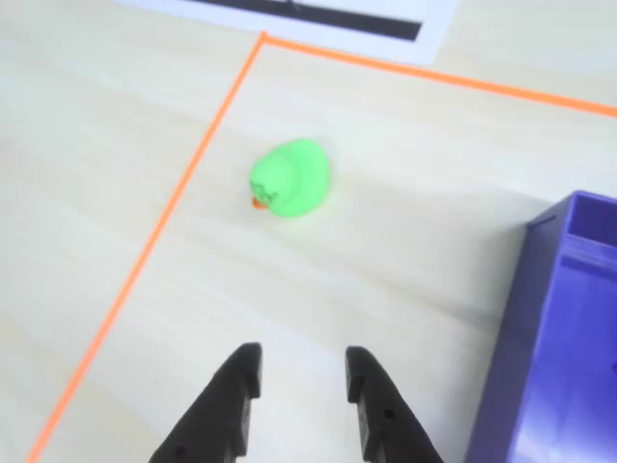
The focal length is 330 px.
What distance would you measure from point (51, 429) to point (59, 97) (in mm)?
308

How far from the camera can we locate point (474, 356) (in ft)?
0.606

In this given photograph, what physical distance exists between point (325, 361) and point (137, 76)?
302mm

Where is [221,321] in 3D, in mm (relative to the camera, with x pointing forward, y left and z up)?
(232, 42, -47)

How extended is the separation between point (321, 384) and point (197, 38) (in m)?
0.308

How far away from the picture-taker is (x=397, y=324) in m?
0.199

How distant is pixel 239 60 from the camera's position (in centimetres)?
28.5

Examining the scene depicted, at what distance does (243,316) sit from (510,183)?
0.186 meters

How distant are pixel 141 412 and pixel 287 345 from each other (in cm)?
11.2

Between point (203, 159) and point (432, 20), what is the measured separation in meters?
0.196

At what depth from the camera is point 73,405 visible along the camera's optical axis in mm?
246

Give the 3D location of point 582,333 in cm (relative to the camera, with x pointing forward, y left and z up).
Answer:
(17.1, -15.5, -4.1)

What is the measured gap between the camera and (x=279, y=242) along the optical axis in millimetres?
235

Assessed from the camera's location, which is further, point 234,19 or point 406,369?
point 234,19

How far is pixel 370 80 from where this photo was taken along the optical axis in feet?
0.803

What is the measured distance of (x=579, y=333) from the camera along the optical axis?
171 mm

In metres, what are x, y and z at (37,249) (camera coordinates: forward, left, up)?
(0.300, 0.218, 0.004)

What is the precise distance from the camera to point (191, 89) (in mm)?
291

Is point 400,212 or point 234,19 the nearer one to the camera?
point 400,212

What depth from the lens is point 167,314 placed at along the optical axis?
0.245 m
